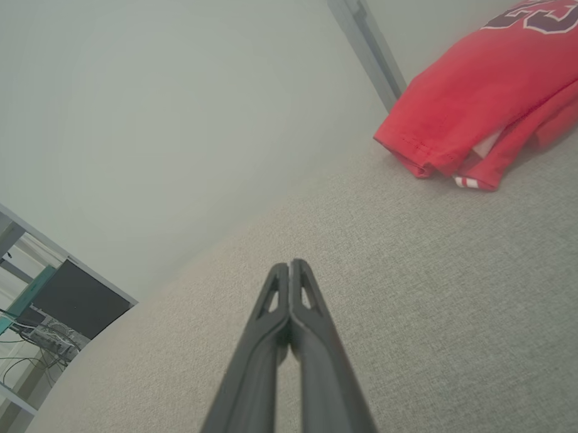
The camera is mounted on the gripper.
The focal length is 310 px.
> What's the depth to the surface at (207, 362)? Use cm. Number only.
29.4
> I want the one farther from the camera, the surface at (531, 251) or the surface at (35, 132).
surface at (35, 132)
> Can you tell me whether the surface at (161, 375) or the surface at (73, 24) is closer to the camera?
surface at (161, 375)
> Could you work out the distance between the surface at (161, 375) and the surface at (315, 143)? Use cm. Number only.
62.7
